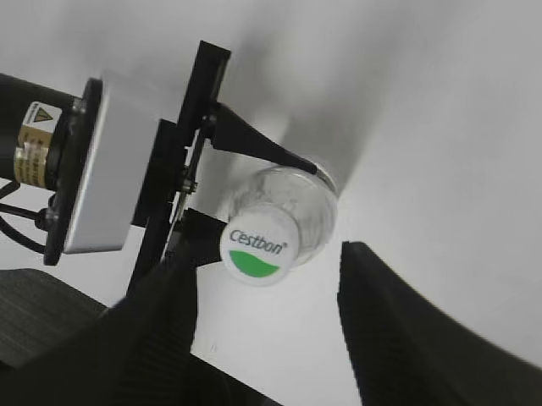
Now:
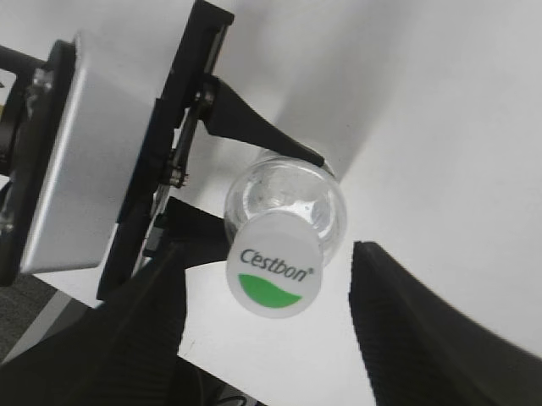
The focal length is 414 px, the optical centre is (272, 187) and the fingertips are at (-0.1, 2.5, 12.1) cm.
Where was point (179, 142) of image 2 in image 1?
[192, 158]
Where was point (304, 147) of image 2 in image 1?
[298, 157]
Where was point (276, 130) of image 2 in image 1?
[274, 144]
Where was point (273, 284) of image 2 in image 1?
[256, 257]
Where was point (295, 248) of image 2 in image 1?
[274, 229]
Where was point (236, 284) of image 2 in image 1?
[227, 258]
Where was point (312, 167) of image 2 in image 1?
[303, 173]
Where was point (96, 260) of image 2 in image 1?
[120, 243]
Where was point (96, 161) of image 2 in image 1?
[116, 161]
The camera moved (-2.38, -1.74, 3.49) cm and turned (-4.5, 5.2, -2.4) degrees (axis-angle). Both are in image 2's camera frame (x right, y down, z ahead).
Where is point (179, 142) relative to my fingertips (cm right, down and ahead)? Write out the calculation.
Same point in image 1: (192, 158)
Lens distortion: small
Without the rotation = (192, 158) rotated by (4.5, -5.2, 2.4) degrees = (153, 120)
Parallax in x = 153 - 179 = -26 px
Pixels from centre = 153 - 272 = -119 px
Depth = (focal length * move right - pixels from centre * move ahead) / parallax = (414 * (-2.38) - (-119) * 3.49) / (-26) = (-985.32 - (-415.31)) / (-26) = -570.01 / (-26) = 21.9 cm
Right of the camera = (x - centre x) * depth / focal length = (179 - 272) * 21.9 / 414 = -4.9 cm
Down from the camera = (y - centre y) * depth / focal length = (142 - 187) * 21.9 / 414 = -2.4 cm
Offset = (right, down, depth) - fingertips = (-4.9, -2.4, 21.9) - (-0.1, 2.5, 12.1) = (-4.8, -4.9, 9.8) cm
Is that point where the fingertips would close? no
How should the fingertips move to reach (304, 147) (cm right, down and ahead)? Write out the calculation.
Same point in image 1: (298, 157)
Lens distortion: small
Without the rotation = (298, 157) rotated by (4.5, -5.2, 2.4) degrees = (262, 124)
Parallax in x = 262 - 304 = -42 px
Pixels from centre = 262 - 272 = -10 px
Depth = (focal length * move right - pixels from centre * move ahead) / parallax = (414 * (-2.38) - (-10) * 3.49) / (-42) = (-985.32 - (-34.9)) / (-42) = -950.42 / (-42) = 22.6 cm
Right of the camera = (x - centre x) * depth / focal length = (304 - 272) * 22.6 / 414 = 1.7 cm
Down from the camera = (y - centre y) * depth / focal length = (147 - 187) * 22.6 / 414 = -2.2 cm
Offset = (right, down, depth) - fingertips = (1.7, -2.2, 22.6) - (-0.1, 2.5, 12.1) = (1.8, -4.7, 10.5) cm
Is that point where the fingertips would close? no
